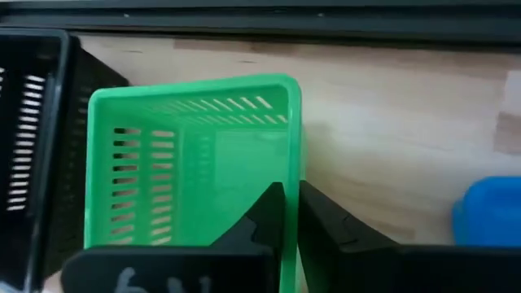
The straight-line distance between the gripper tips and the blue basket at [488, 212] is four inches.
For the fingertips to be even with the black basket at [33, 146], the arm must advance four inches.
To bring the tool in line with the black basket at [33, 146], nudge it left.
